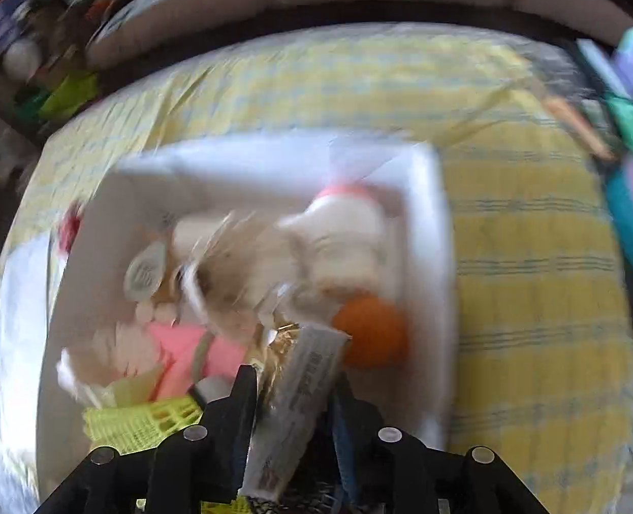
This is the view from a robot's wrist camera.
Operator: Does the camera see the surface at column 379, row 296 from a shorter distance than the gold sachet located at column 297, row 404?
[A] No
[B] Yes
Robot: A
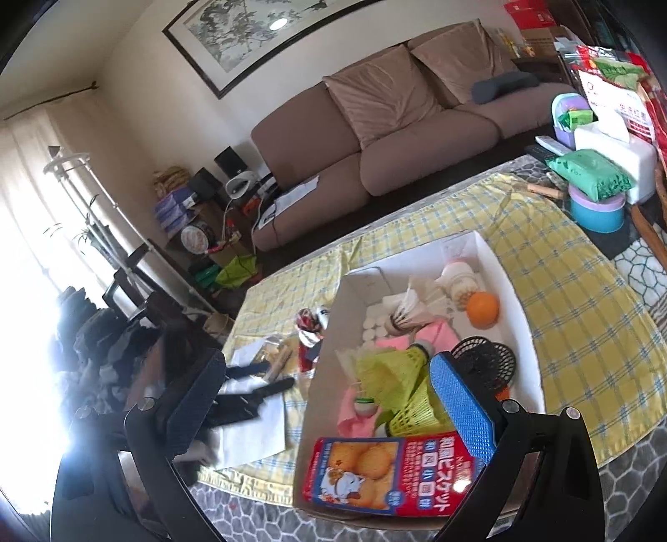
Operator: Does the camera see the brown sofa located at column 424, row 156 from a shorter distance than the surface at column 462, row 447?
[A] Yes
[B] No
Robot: B
